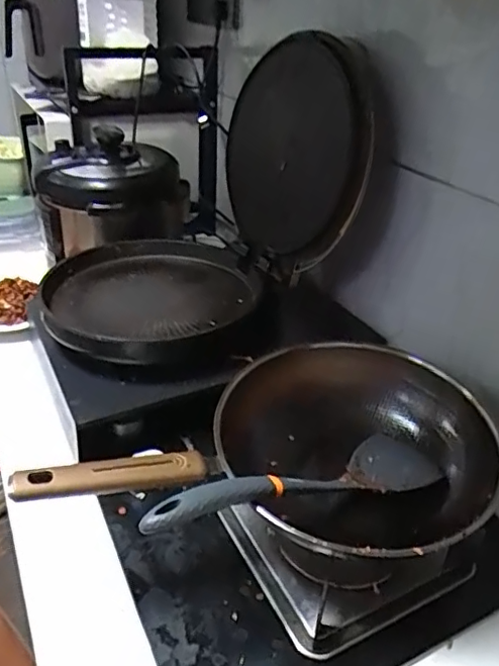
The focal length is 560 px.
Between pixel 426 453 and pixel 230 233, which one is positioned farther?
pixel 230 233

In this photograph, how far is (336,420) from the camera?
2.315ft

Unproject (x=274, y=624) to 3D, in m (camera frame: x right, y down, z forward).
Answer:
(0.025, 0.297, 0.569)

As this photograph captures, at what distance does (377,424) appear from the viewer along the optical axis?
2.276 feet

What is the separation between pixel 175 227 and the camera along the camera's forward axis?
3.391 ft

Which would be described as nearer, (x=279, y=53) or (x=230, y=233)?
(x=279, y=53)

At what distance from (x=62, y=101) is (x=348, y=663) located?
112.2cm

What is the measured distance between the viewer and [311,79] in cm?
79.6

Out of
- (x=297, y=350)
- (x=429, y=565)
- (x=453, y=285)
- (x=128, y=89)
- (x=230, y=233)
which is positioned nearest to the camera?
(x=429, y=565)

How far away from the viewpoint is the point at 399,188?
78.0cm

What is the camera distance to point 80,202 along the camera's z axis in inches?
40.18

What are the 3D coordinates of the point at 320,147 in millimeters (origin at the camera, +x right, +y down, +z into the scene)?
(104, -272, 826)

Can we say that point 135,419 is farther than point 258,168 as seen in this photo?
No

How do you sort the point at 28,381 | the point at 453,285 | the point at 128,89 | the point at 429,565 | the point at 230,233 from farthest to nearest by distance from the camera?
the point at 230,233
the point at 128,89
the point at 28,381
the point at 453,285
the point at 429,565

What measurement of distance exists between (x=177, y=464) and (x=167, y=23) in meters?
1.072

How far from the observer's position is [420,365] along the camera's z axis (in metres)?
0.715

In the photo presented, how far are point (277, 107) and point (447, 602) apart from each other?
734 millimetres

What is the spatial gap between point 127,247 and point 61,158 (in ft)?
0.707

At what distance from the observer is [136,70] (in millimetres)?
1168

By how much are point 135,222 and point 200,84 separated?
1.371 ft

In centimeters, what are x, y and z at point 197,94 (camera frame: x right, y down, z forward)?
(-11.5, -52.8, 125.4)

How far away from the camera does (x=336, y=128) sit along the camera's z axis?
0.784 meters

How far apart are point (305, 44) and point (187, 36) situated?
50.0cm
